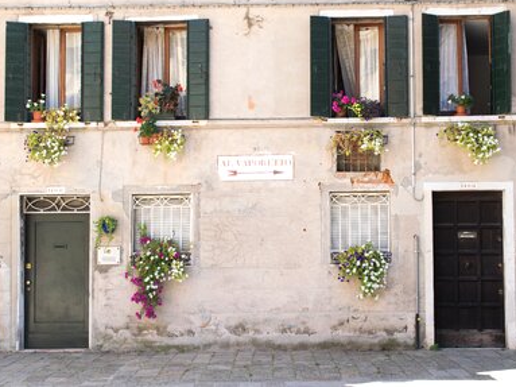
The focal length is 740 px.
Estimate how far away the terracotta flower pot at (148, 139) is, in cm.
1148.4
